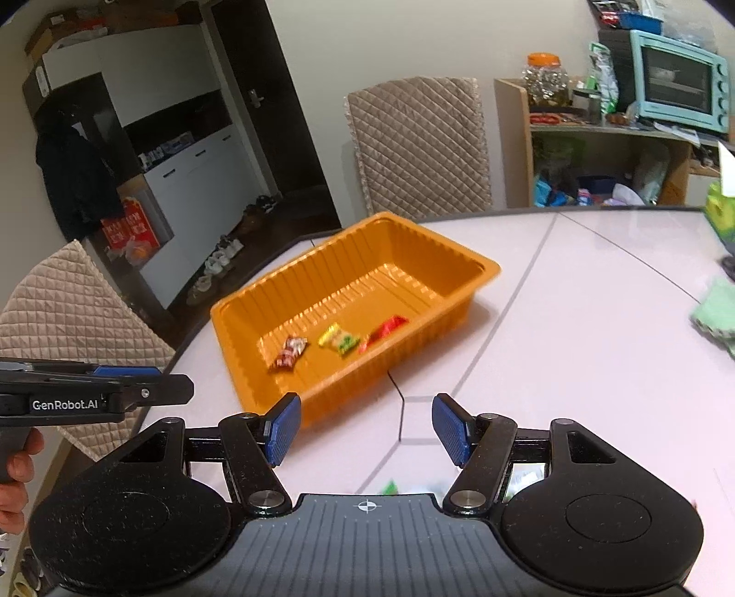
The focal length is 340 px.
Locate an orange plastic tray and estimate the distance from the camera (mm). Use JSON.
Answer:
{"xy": [482, 269], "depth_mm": 332}

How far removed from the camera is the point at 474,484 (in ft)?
0.204

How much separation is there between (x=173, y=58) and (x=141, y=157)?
90.3cm

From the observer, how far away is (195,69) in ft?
6.534

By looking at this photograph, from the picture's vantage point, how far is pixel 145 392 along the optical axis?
0.167m

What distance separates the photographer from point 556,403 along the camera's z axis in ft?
0.878

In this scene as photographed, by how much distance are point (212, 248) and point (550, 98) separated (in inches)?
93.54

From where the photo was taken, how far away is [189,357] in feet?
1.487

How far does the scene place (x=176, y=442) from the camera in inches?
2.88

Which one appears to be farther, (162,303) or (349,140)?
(162,303)

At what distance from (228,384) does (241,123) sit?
2.977 m

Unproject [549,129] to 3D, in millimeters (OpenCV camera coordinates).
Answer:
(489, -501, 726)

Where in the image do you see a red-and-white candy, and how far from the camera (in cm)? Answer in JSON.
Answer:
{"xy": [286, 352], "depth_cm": 37.8}

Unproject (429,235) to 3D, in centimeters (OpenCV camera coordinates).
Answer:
(7.4, -9.6, 39.3)

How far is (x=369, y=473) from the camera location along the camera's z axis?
271 millimetres

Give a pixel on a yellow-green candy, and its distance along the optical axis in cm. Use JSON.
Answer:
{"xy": [338, 339], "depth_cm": 37.9}

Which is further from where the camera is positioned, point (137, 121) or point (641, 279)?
point (137, 121)

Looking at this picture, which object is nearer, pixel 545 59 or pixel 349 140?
pixel 545 59

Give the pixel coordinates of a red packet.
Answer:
(383,332)

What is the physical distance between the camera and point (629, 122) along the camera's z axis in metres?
0.686

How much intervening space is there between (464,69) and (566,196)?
1.894 ft
